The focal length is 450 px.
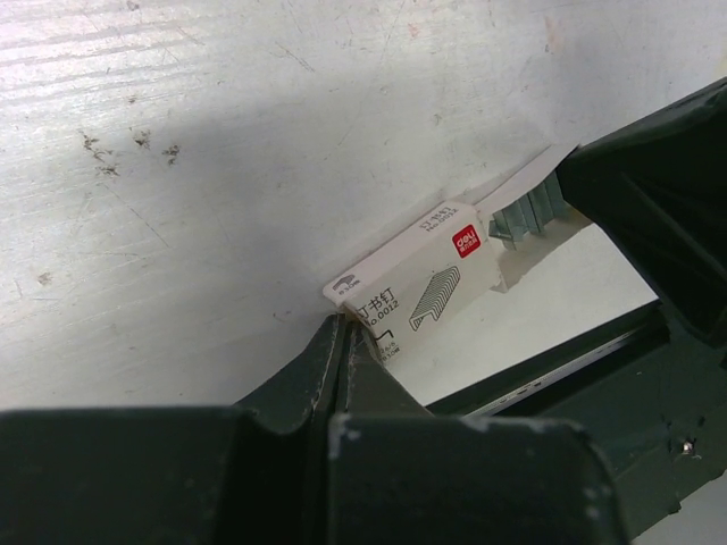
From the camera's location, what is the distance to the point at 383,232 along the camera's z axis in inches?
5.86

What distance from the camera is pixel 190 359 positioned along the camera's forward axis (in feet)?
0.45

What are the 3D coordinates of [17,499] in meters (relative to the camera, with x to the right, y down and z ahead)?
(-0.023, 0.015, 0.030)

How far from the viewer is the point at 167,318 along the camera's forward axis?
130mm

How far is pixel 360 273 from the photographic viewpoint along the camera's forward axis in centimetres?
14.0

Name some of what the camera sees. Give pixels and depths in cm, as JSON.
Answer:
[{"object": "staple box", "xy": [420, 278], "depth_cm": 13.9}]

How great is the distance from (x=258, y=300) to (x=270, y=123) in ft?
0.17

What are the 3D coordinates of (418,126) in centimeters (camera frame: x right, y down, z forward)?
(1.8, -4.8, 14.3)

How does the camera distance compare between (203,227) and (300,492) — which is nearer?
(300,492)

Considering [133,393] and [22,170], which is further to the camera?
[133,393]

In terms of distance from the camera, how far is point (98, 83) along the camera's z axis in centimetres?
10.7

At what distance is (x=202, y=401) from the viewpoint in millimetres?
141

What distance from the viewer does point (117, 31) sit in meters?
0.11

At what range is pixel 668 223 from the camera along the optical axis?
121 mm

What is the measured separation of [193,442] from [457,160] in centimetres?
13.8

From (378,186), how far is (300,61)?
0.142ft

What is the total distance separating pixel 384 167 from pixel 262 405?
91mm

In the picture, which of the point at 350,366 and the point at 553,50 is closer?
the point at 350,366
